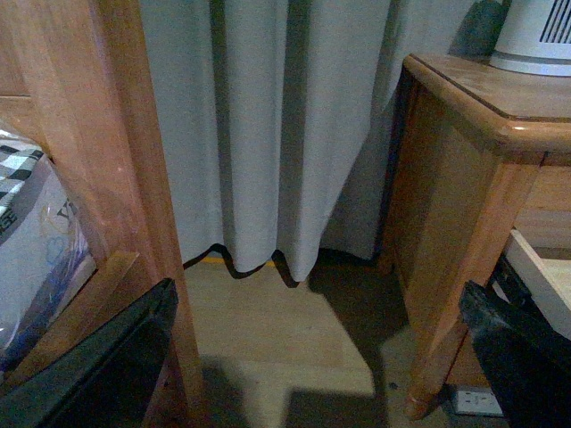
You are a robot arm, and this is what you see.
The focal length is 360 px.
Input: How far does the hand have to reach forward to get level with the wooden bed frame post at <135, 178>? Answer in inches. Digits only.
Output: 7.7
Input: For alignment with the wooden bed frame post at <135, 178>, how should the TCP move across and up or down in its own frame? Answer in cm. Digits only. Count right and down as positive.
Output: -13.3, 4.9
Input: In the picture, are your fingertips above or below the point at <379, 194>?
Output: below
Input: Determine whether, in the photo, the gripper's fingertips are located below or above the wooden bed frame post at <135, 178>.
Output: below
